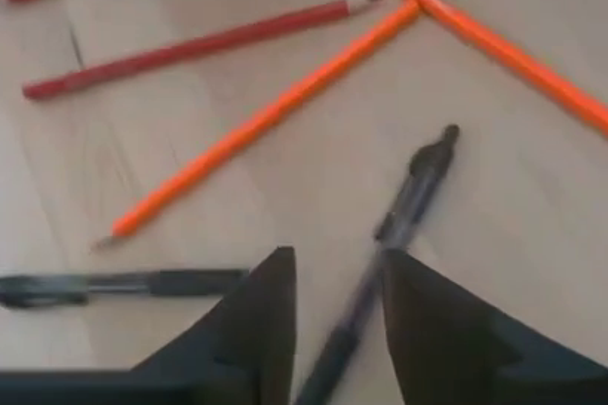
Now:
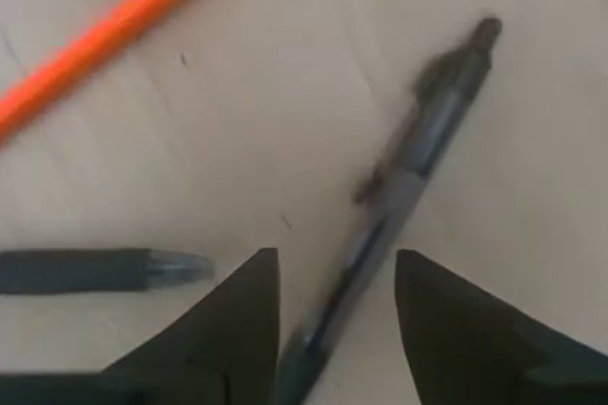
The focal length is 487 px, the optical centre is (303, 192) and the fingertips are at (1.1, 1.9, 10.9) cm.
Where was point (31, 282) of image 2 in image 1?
[177, 287]
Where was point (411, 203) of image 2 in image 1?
[408, 240]
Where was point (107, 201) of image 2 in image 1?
[222, 241]
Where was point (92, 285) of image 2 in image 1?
[210, 290]
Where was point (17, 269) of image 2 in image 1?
[167, 280]
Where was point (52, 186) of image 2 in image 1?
[192, 233]
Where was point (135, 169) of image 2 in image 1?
[239, 223]
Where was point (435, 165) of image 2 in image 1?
[422, 216]
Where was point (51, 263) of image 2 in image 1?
[188, 275]
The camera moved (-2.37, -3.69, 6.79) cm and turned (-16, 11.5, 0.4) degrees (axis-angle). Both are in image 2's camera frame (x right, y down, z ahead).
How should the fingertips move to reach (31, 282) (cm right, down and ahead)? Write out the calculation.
Match in image 1: (177, 287)
Lens distortion: small
Corrected for the turn = (177, 287) rotated by (16, -11.5, -0.4) degrees = (68, 152)
Parallax in y = 152 - 282 = -130 px
Pixels from centre = 152 - 192 = -40 px
Depth = (focal length * move down - pixels from centre * move ahead) / parallax = (487 * (-3.69) - (-40) * 6.79) / (-130) = (-1797.03 - (-271.6)) / (-130) = -1525.43 / (-130) = 11.7 cm
Right of the camera = (x - centre x) * depth / focal length = (31 - 303) * 11.7 / 487 = -6.5 cm
Down from the camera = (y - centre y) * depth / focal length = (282 - 192) * 11.7 / 487 = 2.2 cm
From the fingertips = (right, down, depth) - fingertips = (-6.5, 2.2, 11.7) - (1.1, 1.9, 10.9) = (-7.6, 0.3, 0.8) cm
Between the fingers? no
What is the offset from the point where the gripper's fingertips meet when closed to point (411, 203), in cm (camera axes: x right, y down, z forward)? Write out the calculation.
Match in image 1: (408, 240)
Lens distortion: small
Corrected for the turn = (408, 240) rotated by (16, -11.5, -0.4) degrees = (309, 102)
Parallax in x = 309 - 411 = -102 px
Pixels from centre = 309 - 303 = 6 px
Depth = (focal length * move right - pixels from centre * move ahead) / parallax = (487 * (-2.37) - 6 * 6.79) / (-102) = (-1154.19 - 40.74) / (-102) = -1194.93 / (-102) = 11.7 cm
Right of the camera = (x - centre x) * depth / focal length = (411 - 303) * 11.7 / 487 = 2.6 cm
Down from the camera = (y - centre y) * depth / focal length = (203 - 192) * 11.7 / 487 = 0.3 cm
From the fingertips = (right, down, depth) - fingertips = (2.6, 0.3, 11.7) - (1.1, 1.9, 10.9) = (1.5, -1.6, 0.8) cm
Between the fingers? maybe
